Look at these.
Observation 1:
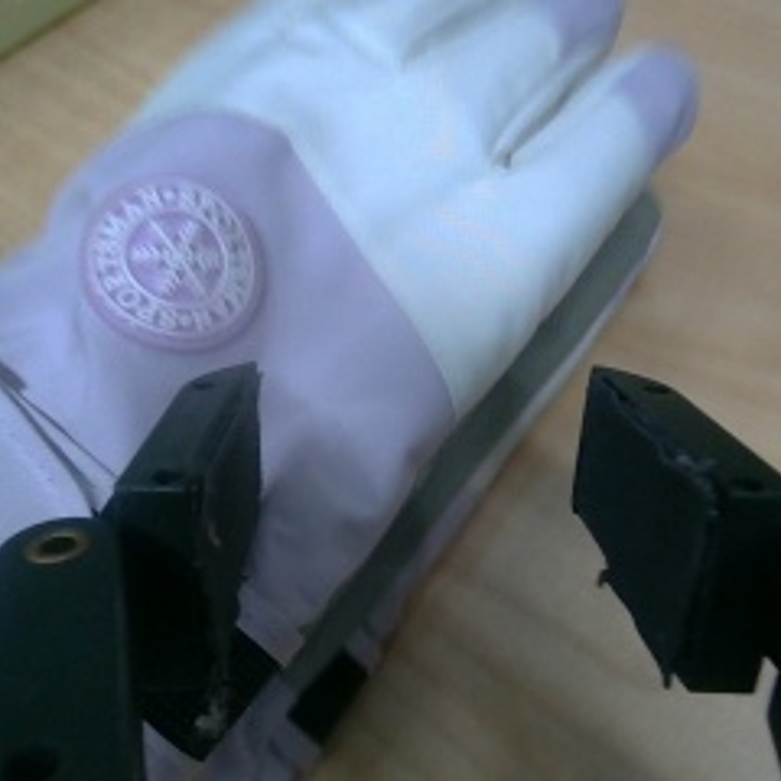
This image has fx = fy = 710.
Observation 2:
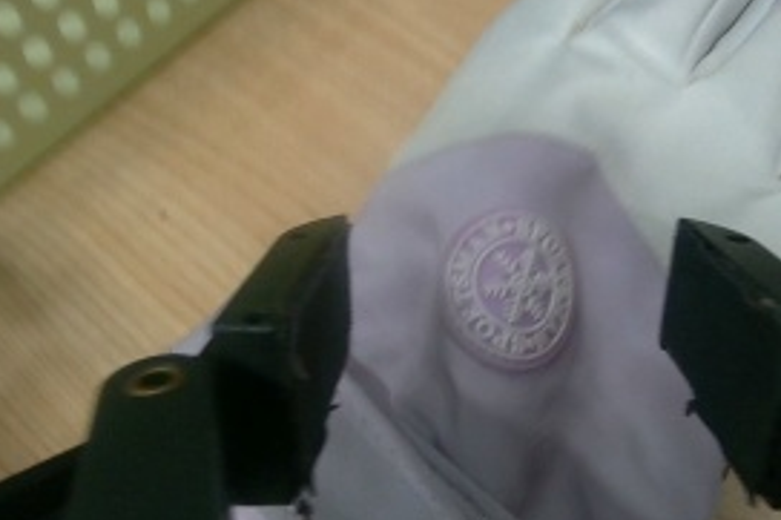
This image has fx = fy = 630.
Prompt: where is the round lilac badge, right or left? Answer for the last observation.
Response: Right

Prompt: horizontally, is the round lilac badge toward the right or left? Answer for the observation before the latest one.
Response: Left

